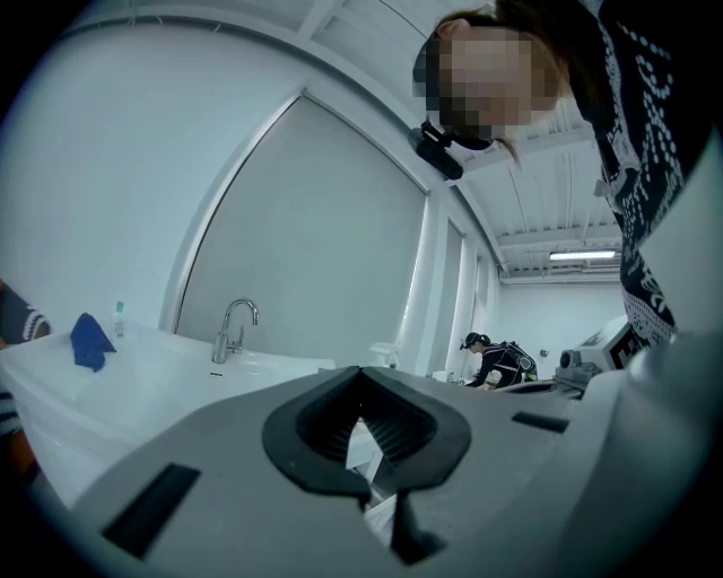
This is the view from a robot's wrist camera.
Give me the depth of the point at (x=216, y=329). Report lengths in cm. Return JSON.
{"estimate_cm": 65}

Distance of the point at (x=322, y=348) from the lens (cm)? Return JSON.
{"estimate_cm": 101}

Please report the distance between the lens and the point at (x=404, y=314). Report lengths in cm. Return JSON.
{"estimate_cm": 153}

